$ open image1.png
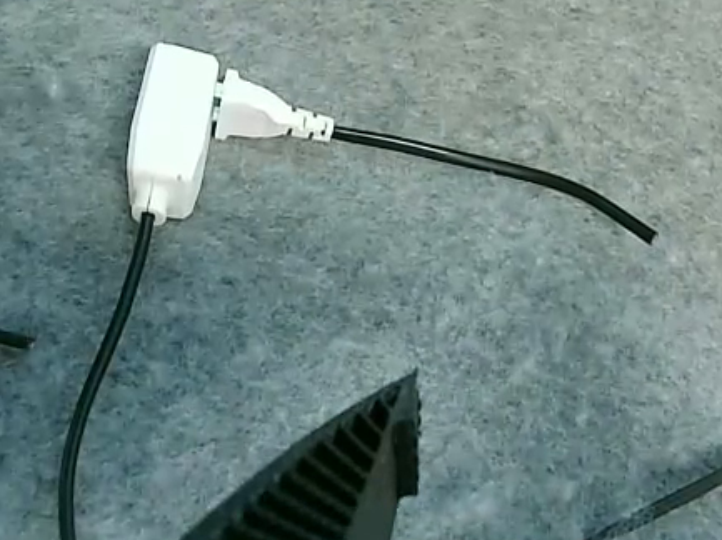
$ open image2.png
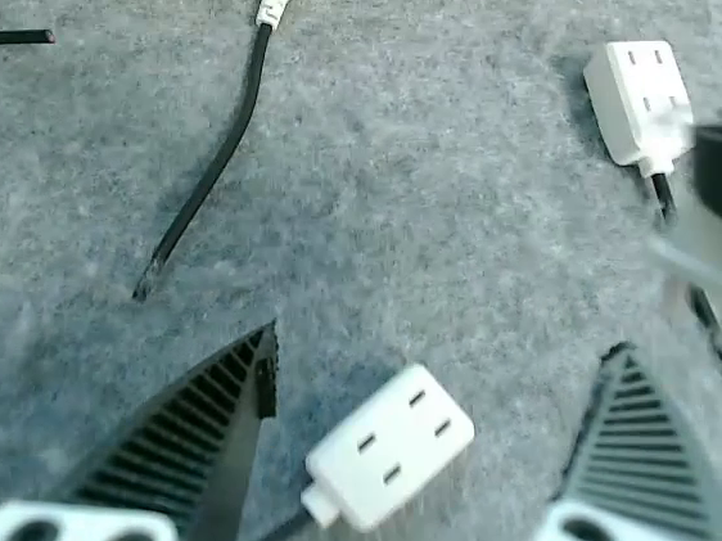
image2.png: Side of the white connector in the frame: right.
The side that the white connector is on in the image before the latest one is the left.
